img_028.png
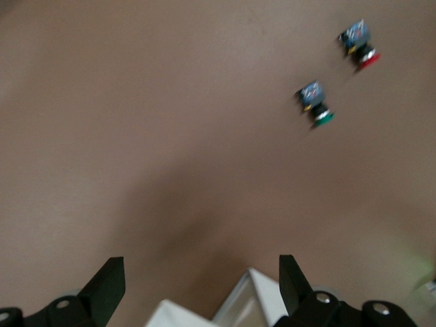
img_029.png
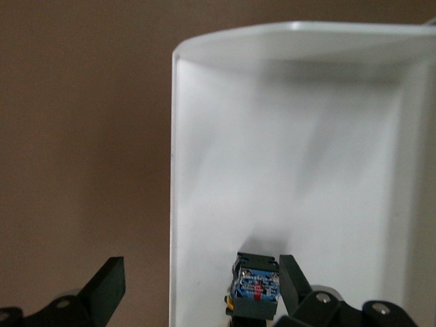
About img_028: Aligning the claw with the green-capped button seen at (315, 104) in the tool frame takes 19.0 centimeters right and 13.2 centimeters up.
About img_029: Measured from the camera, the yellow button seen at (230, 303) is 26.4 centimeters away.
